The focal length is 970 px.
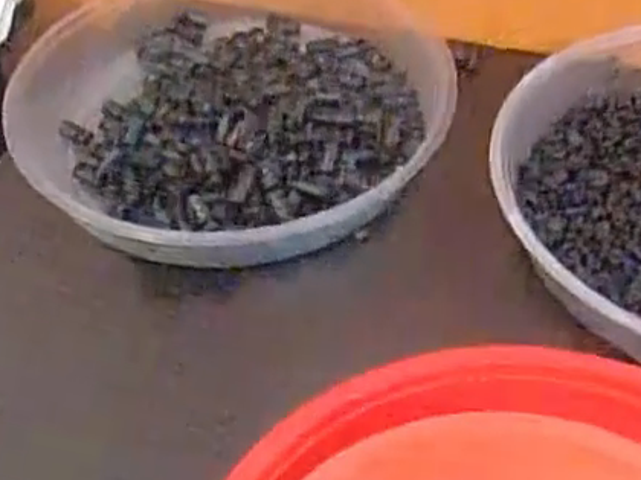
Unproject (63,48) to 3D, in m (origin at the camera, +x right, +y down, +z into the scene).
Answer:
(-0.153, -0.114, 0.563)

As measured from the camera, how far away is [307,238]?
1.535 feet

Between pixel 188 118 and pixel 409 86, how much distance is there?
0.437ft

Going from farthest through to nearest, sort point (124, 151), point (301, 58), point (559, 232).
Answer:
1. point (301, 58)
2. point (124, 151)
3. point (559, 232)

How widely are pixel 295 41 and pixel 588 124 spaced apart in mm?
179

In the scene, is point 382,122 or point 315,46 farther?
point 315,46

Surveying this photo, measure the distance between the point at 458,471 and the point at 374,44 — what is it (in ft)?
0.958

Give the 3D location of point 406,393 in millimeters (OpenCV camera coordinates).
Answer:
(33, 60, 384)

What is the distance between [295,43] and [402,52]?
0.064 meters

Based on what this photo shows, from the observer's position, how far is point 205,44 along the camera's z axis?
593 millimetres

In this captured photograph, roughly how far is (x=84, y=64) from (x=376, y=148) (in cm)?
19.0

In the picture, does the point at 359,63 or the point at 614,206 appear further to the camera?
the point at 359,63

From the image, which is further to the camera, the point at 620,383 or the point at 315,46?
the point at 315,46

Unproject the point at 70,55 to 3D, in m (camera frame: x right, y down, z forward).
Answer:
(-0.149, -0.110, 0.565)

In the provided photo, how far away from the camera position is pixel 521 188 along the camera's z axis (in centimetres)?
47.2

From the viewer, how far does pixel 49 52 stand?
0.547 m

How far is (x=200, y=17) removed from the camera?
606mm

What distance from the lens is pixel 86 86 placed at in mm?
566

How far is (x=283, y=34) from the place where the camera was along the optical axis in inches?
23.22

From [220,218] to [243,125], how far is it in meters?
0.059

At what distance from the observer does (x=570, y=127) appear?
50.9cm

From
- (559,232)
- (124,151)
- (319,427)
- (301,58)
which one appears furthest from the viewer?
(301,58)

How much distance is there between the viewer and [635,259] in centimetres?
45.0
